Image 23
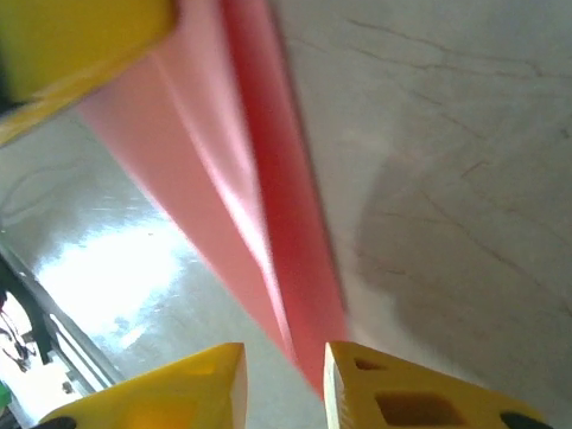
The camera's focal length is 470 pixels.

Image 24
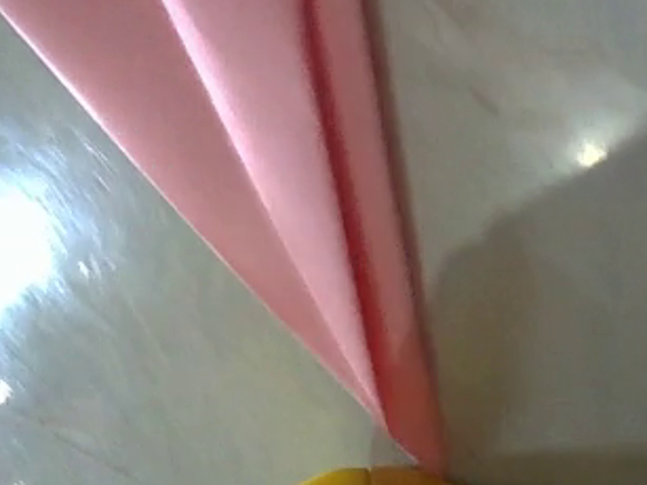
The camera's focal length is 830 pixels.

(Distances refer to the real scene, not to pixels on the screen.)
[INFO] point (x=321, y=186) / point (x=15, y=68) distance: 5 centimeters
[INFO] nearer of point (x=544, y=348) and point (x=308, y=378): Point (x=544, y=348)
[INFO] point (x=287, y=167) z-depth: 7 centimeters
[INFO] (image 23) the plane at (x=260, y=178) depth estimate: 11 centimeters
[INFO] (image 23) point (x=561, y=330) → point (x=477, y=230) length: 2 centimeters
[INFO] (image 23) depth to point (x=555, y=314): 7 centimeters
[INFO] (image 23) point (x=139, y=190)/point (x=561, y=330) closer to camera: Point (x=561, y=330)
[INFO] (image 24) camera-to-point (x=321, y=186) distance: 7 centimeters
